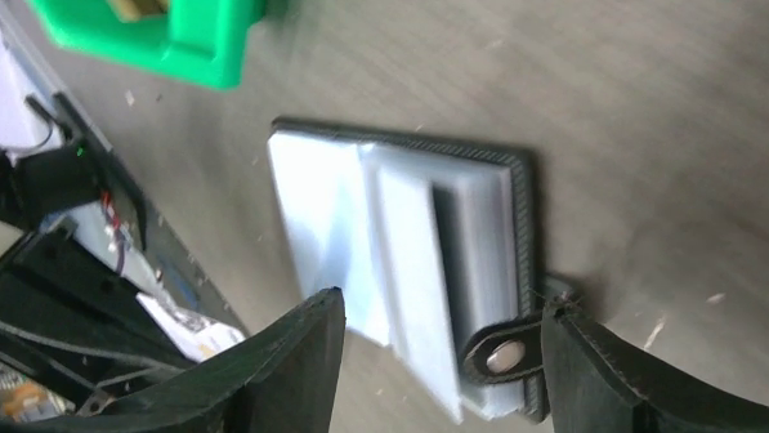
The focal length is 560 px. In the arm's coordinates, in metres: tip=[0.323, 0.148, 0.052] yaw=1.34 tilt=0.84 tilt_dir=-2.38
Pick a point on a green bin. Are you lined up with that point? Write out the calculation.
Green bin: at (183, 43)
Spot straight below the gripper: (534, 249)
Gap right in the image ≈ -0.144 m
Gap up in the image ≈ 0.054 m
Image right, in the arm's axes = (cos(yaw), sin(yaw)) = (cos(1.34), sin(1.34)) = (0.229, 0.973)
Image up, in the arm's axes = (-sin(yaw), cos(yaw)) = (-0.973, 0.229)
Move = gap right × image right + gap up × image up = -0.144 × (0.229, 0.973) + 0.054 × (-0.973, 0.229) = (-0.086, -0.128) m
Goal = tip + move = (0.323, 0.148) + (-0.086, -0.128) = (0.237, 0.020) m
Distance to move = √((-0.086)² + (-0.128)²) = 0.154 m
Lined up (within 0.02 m)? 0.154 ≥ 0.02, so no
